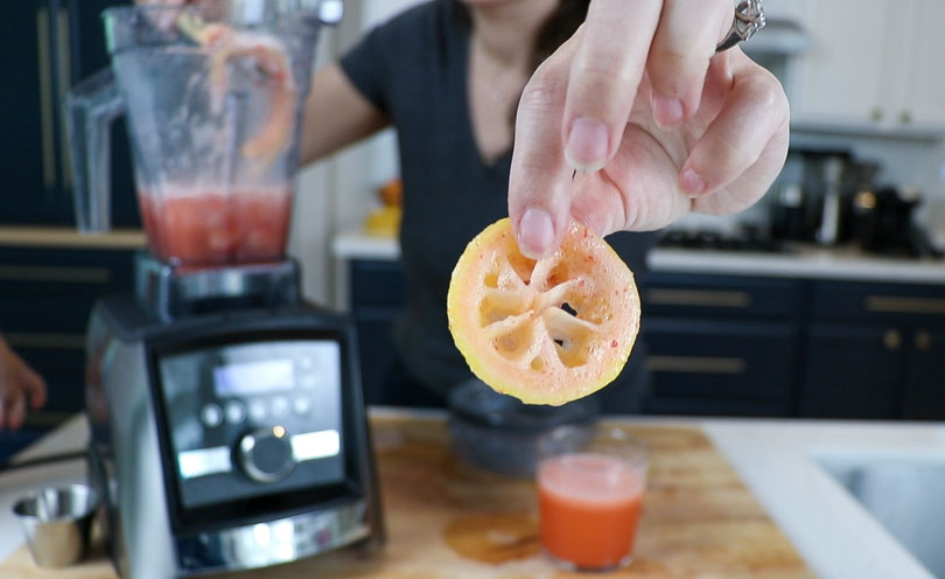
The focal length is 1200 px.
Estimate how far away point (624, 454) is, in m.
0.807
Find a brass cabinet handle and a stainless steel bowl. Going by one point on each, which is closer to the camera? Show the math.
Brass cabinet handle: at (46, 99), depth ≈ 193.1 cm
Stainless steel bowl: at (57, 523), depth ≈ 73.6 cm
Comparison: 73.6 < 193.1
Answer: stainless steel bowl
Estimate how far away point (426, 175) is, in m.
1.110
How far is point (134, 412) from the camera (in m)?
0.717
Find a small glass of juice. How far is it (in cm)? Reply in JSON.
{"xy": [590, 499], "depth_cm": 76.3}
